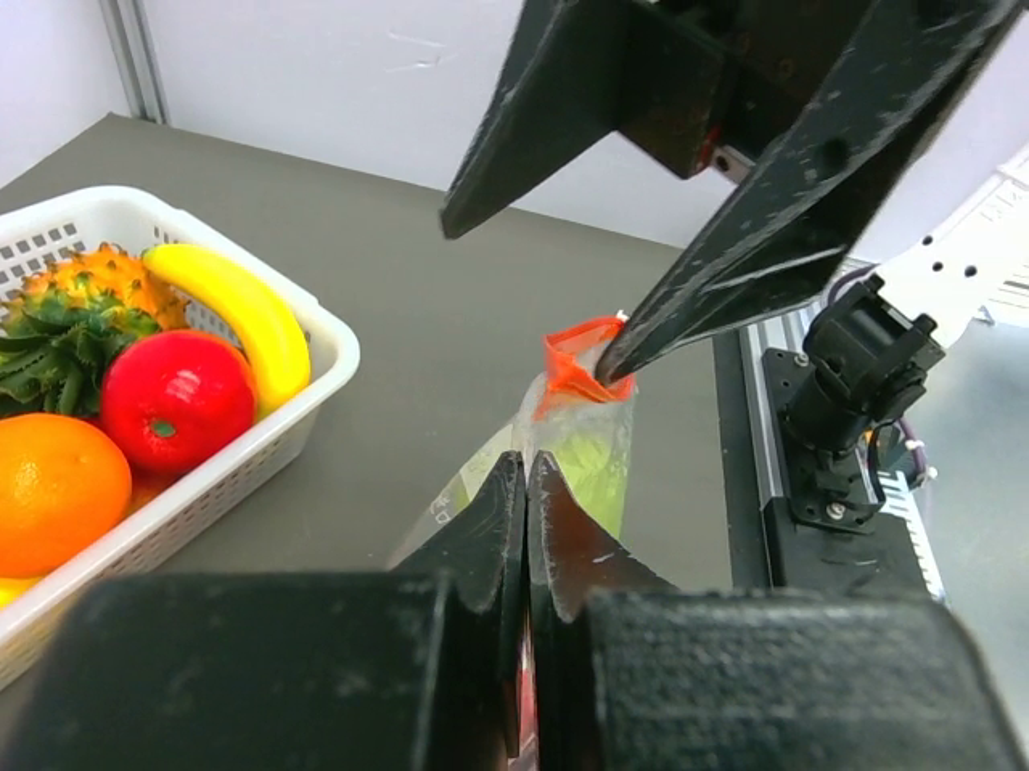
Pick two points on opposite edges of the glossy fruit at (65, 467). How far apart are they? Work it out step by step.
Real span ≈ 6.8 cm
Edges: (65, 416), (65, 561)
Span in pixels = 561 - 416 = 145 px
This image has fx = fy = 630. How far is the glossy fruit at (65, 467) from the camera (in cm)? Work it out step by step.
Distance = focal length × real span / span in pixels = 630 × 6.8 / 145 = 29.5 cm
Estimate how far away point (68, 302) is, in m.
0.373
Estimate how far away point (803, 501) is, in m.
0.496
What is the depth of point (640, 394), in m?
0.562
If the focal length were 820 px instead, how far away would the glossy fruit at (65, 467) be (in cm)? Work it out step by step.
Distance = focal length × real span / span in pixels = 820 × 6.8 / 145 = 38.5 cm
